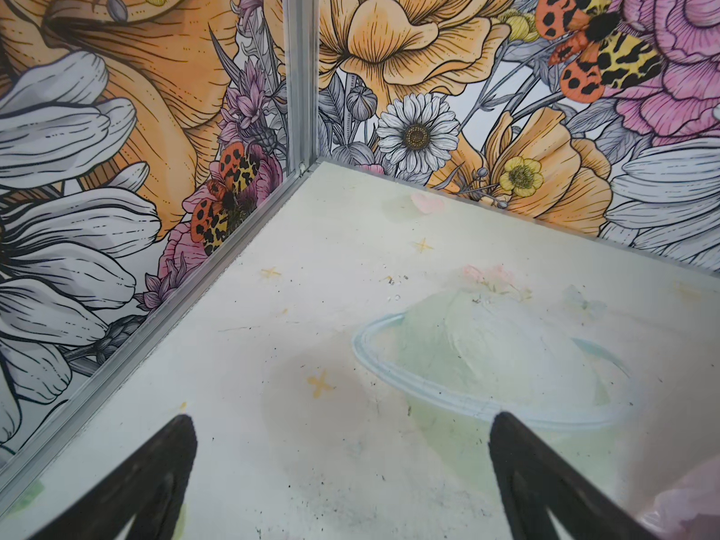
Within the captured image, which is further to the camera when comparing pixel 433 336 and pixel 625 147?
pixel 625 147

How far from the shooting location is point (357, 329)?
0.310 metres

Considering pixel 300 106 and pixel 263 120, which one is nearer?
pixel 263 120

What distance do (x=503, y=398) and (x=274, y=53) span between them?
0.475 metres

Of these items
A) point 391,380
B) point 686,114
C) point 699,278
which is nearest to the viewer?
point 391,380

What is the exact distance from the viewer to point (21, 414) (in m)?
0.239

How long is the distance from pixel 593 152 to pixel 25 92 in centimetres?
57.9

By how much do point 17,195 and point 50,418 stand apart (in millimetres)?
194

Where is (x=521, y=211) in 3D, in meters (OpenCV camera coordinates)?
(0.261, -0.089, 0.503)

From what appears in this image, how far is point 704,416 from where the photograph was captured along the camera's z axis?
296 mm

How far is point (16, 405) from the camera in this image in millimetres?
233

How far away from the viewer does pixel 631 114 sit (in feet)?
1.250

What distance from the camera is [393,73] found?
438mm

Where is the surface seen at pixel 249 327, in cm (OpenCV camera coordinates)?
(-11.0, 5.3, 29.7)

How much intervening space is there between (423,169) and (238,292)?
358mm

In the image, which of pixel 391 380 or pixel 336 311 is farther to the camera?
pixel 336 311

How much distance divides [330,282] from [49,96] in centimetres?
26.4

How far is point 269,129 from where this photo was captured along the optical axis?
0.449 metres

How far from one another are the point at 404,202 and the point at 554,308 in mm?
232

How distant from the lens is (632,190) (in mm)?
432

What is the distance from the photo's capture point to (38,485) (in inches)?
7.88

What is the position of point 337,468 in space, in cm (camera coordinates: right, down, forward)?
(-1.8, 13.9, 23.1)

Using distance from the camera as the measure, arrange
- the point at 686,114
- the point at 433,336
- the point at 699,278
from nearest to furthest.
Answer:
the point at 433,336, the point at 686,114, the point at 699,278
